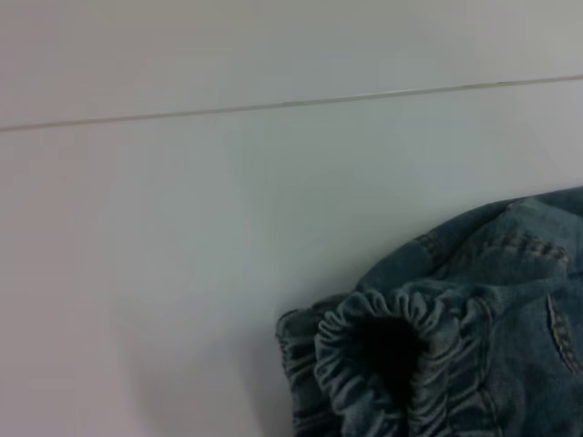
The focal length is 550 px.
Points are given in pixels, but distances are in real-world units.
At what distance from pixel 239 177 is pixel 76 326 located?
0.116 metres

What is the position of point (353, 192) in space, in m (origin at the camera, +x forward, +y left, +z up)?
(0.316, -0.039, 0.016)

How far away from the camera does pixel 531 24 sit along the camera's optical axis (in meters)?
0.496

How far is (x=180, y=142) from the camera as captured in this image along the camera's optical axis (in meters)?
0.316

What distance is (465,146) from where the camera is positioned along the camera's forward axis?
0.363m

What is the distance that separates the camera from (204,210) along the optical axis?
11.28 inches

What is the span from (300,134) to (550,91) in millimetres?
216

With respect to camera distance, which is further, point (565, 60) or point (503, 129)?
point (565, 60)

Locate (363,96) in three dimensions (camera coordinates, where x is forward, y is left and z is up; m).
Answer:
(0.378, -0.053, 0.085)

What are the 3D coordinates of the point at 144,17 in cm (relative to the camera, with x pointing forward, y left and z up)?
(39.0, 9.8, 14.2)

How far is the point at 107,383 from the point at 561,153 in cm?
31.9

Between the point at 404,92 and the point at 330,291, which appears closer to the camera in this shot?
the point at 330,291

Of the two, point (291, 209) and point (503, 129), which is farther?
point (503, 129)

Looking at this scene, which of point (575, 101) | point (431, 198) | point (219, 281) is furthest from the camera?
point (575, 101)

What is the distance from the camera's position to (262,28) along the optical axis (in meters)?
0.409

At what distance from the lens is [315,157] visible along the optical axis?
1.080 ft

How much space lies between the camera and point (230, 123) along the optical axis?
0.334m

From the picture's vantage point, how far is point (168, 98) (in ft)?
1.108

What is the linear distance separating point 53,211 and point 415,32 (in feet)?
1.036

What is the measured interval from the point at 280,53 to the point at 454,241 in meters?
0.184

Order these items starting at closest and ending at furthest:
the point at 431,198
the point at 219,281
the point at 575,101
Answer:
the point at 219,281 → the point at 431,198 → the point at 575,101

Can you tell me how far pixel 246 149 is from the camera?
0.322 meters

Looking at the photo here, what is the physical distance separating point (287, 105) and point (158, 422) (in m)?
0.213
